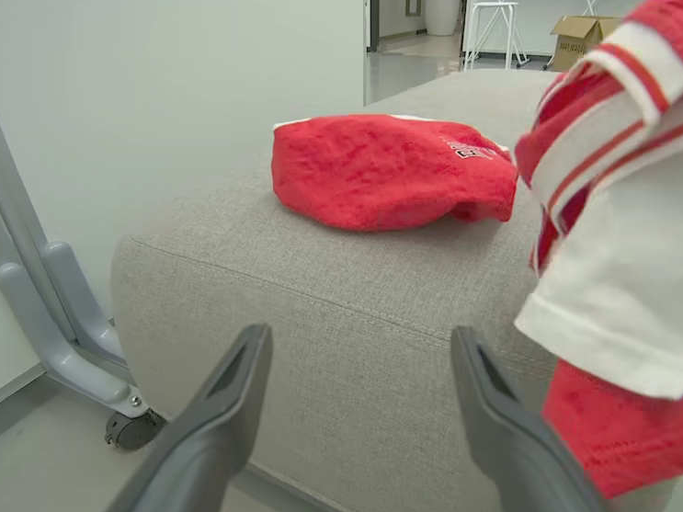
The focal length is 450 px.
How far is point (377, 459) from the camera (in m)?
0.351
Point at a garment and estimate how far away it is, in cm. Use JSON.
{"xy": [374, 172], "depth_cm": 36.5}
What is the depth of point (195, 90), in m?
0.772
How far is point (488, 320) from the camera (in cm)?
30.5
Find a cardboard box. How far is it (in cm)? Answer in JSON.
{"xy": [579, 29], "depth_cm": 250.9}
